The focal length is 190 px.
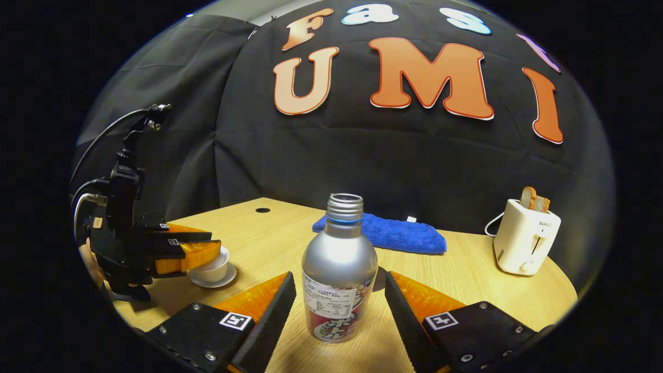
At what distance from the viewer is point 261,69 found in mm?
624

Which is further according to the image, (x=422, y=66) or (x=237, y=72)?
(x=237, y=72)

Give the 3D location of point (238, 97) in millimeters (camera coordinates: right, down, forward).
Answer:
(-439, -477, 695)

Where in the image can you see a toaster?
(524, 235)

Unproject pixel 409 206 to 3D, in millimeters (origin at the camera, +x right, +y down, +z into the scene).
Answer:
(224, 62, 492)

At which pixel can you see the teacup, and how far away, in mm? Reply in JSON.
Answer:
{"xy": [212, 266], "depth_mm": 193}

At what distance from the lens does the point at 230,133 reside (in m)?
0.751

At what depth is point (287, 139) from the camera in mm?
619

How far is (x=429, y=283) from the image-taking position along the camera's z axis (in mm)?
236

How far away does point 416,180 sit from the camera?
0.465m

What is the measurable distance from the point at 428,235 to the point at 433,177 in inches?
7.02

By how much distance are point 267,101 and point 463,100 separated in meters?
0.673

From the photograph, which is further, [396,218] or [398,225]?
[396,218]

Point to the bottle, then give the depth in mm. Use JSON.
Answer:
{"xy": [339, 272], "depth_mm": 101}

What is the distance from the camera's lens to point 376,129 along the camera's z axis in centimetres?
47.5

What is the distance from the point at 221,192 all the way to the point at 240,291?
77.5cm

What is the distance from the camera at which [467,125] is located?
36.0 centimetres

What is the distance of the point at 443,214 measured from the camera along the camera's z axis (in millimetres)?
453

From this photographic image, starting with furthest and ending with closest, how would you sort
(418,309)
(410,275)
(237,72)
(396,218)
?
(237,72) > (396,218) > (410,275) > (418,309)

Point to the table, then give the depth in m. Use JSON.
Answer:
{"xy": [475, 284], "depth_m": 0.204}

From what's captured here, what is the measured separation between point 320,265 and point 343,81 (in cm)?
56.6
